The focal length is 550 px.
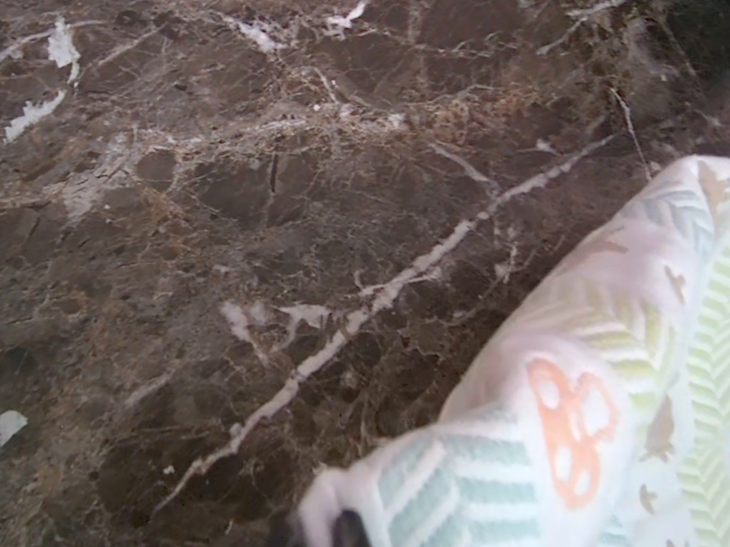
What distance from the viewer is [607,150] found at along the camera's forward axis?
0.304m

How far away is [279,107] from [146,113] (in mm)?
59

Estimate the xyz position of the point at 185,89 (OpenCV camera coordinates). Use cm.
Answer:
(-7.9, -7.6, 22.9)

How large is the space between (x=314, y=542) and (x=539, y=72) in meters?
0.277

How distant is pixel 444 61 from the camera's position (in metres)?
0.281

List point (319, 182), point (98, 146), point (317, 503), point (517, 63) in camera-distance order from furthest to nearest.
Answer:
point (517, 63) → point (319, 182) → point (98, 146) → point (317, 503)

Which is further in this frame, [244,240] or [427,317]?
[427,317]

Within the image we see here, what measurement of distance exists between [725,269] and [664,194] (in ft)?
0.150

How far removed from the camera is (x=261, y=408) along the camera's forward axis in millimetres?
212

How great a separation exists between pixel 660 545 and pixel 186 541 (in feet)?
0.632

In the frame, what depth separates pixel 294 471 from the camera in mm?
212

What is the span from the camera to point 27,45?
0.209 m

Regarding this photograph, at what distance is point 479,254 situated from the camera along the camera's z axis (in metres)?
0.261

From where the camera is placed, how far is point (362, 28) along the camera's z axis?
268 millimetres

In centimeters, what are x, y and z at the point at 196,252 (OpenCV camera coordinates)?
(-6.9, -0.8, 21.6)

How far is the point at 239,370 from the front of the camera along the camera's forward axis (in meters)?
0.212

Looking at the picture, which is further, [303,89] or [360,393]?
[303,89]

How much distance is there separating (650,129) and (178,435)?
0.289 metres

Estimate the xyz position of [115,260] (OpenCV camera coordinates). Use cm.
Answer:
(-9.7, -0.5, 20.5)

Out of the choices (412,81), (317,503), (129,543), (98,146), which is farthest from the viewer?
(412,81)

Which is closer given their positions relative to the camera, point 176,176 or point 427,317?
point 176,176

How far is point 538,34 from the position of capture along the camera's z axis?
0.308 m

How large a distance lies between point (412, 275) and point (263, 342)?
0.072 metres
